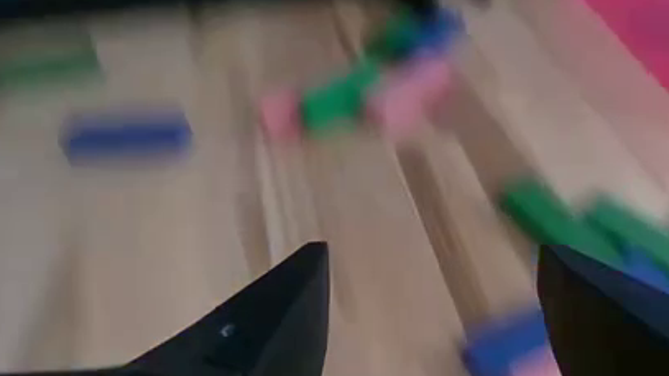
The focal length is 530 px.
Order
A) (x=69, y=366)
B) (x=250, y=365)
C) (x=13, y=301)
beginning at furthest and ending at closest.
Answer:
(x=13, y=301)
(x=69, y=366)
(x=250, y=365)

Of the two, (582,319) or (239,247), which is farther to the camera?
(239,247)

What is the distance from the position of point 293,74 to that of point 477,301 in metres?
0.232

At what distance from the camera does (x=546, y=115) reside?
364mm

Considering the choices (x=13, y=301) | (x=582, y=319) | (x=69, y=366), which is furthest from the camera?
(x=13, y=301)

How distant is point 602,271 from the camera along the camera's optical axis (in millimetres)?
87

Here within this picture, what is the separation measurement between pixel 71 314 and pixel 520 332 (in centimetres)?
21.9

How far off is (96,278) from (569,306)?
10.54 inches

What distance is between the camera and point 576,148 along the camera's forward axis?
1.109 ft

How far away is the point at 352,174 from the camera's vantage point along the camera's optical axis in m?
0.337

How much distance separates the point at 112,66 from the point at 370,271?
0.283 metres

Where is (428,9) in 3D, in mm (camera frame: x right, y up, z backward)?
(42, 79, -231)

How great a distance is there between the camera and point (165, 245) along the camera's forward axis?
12.18 inches

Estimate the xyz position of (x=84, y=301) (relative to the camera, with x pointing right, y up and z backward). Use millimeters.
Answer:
(-125, -57, -289)

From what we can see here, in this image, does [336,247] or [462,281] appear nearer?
[462,281]

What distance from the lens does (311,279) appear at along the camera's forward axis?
8.9cm

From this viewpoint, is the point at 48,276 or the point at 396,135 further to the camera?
the point at 396,135

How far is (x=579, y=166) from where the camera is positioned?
0.327 m

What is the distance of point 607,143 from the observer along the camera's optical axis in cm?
33.9

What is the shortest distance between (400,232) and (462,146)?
0.084 meters

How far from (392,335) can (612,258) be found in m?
0.119

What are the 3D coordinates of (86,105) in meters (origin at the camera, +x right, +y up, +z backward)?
(-0.176, 0.059, -0.405)

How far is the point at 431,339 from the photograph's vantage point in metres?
0.256
